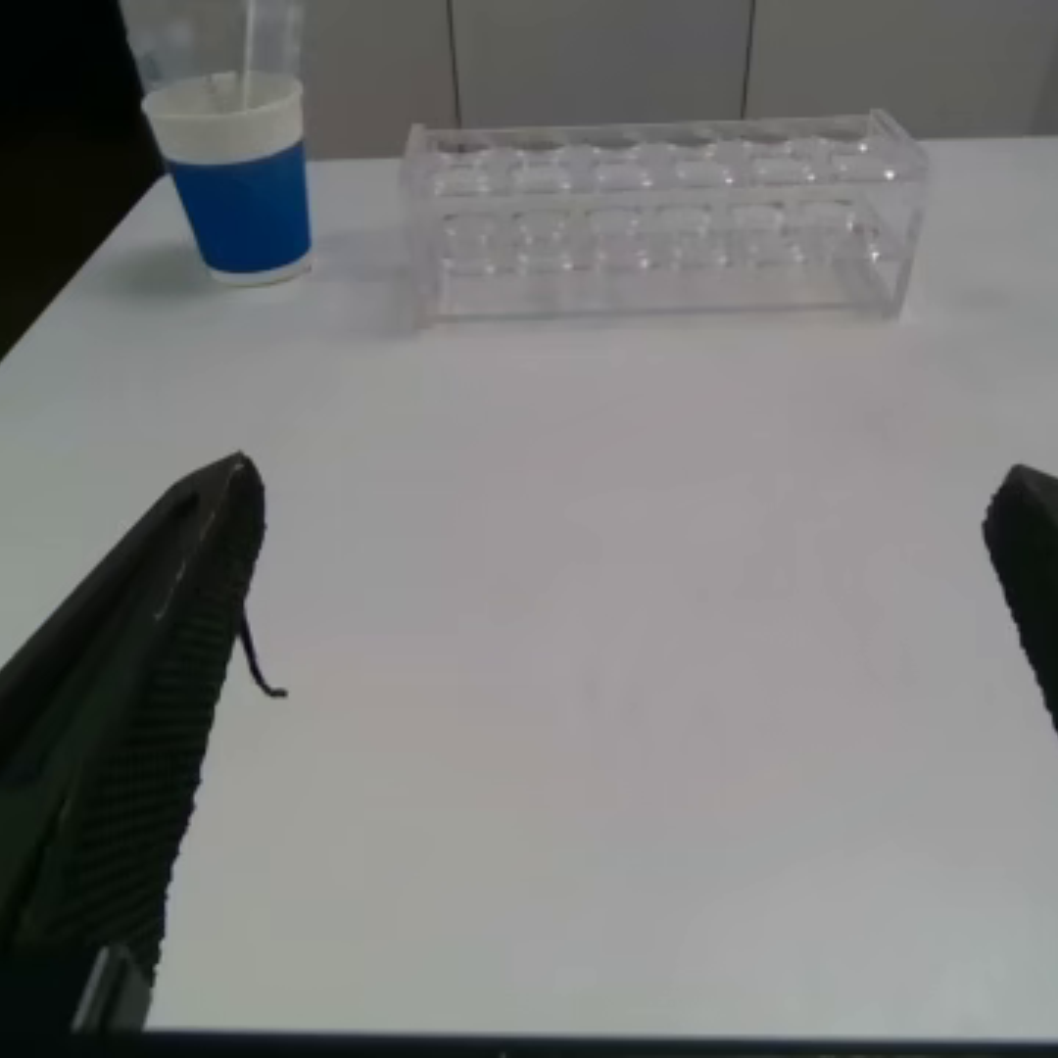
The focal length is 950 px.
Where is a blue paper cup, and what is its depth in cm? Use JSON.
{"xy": [221, 116], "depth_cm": 44.4}
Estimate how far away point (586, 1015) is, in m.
0.216
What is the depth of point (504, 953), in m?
0.228
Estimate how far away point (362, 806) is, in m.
0.261
